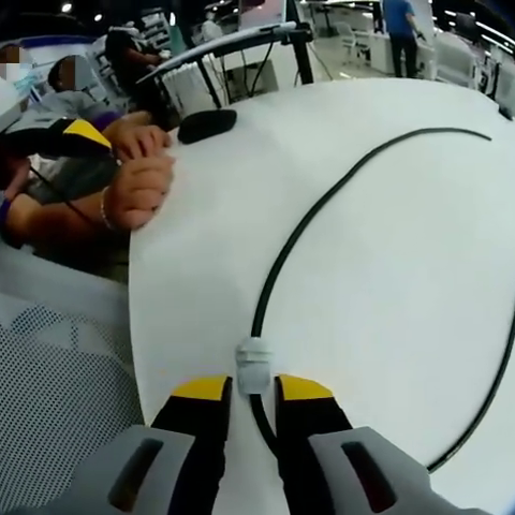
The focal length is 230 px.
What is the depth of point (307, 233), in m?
0.176
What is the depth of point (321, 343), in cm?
13.3
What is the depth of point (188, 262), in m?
0.194
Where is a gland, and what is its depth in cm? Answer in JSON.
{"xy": [254, 366], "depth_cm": 12.7}
